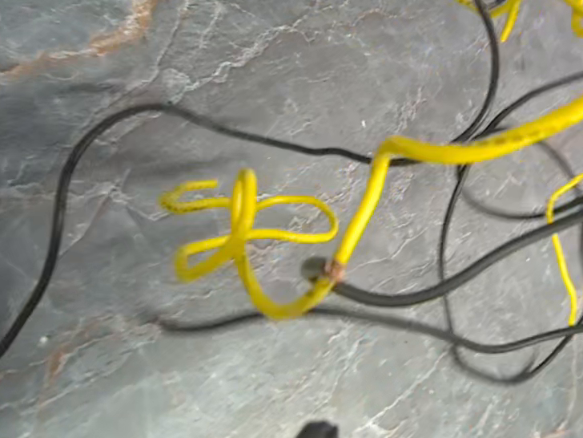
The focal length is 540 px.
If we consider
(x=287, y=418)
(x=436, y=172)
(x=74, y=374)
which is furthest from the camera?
(x=436, y=172)

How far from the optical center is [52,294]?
0.677ft

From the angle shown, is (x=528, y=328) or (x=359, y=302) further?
(x=528, y=328)

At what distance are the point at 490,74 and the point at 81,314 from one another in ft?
0.83

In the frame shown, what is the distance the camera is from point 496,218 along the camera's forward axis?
0.31 m

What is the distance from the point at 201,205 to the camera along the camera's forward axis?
23.1cm

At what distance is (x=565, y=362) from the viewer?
0.33 metres

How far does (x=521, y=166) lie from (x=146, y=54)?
0.751 feet

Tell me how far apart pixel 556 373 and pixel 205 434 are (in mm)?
215

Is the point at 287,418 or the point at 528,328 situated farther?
the point at 528,328

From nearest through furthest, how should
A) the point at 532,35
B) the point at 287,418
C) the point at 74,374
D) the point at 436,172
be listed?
the point at 74,374 < the point at 287,418 < the point at 436,172 < the point at 532,35

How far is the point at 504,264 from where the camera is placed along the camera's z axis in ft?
1.01

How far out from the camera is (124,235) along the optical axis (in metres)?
0.22

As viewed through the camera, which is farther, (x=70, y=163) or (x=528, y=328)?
(x=528, y=328)

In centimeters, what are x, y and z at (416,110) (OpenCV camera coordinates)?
(6.9, -5.6, 29.1)

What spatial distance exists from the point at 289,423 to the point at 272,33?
15.7 cm

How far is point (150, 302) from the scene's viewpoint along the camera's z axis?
219mm

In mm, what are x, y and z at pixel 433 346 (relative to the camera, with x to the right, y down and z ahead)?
(73, 61, 276)

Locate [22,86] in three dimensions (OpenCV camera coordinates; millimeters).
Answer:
(-85, -43, 209)

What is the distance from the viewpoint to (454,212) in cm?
29.4

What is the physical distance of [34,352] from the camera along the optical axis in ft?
0.67

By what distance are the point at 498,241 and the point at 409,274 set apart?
7.3 cm

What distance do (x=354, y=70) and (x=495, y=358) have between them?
167 mm
